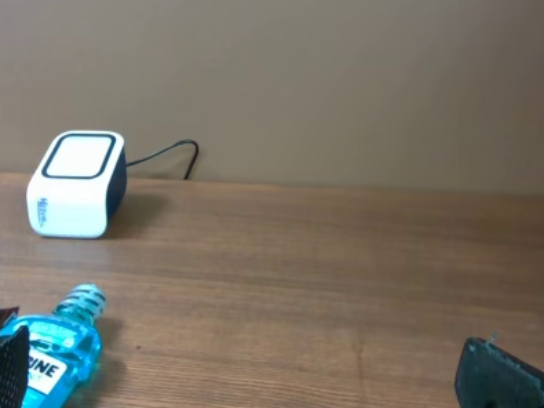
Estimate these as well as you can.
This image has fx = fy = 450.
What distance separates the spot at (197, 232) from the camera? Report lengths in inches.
20.0 inches or so.
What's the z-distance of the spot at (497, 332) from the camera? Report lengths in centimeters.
Maybe 38.2 centimeters.
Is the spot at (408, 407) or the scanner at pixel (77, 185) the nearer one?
I'd say the spot at (408, 407).
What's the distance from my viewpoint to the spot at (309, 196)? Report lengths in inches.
Roughly 23.7 inches from the viewpoint.
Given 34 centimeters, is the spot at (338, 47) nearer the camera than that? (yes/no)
No
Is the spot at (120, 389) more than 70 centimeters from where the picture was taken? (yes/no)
No
